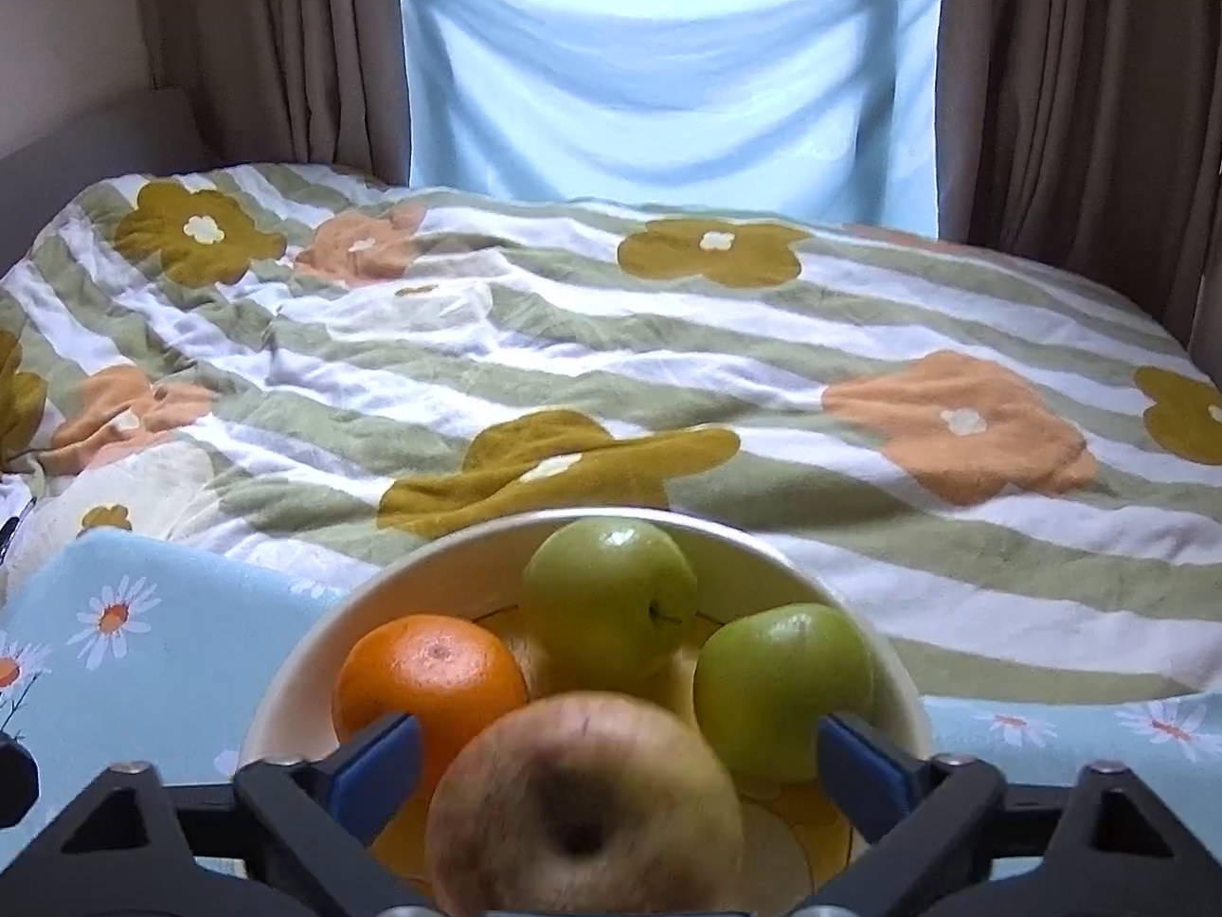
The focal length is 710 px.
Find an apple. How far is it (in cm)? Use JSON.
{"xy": [777, 670], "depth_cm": 18.4}
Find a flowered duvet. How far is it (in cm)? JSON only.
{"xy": [309, 374], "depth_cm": 78.5}
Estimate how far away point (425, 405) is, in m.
0.714
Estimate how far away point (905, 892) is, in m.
0.063
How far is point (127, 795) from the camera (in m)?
0.073
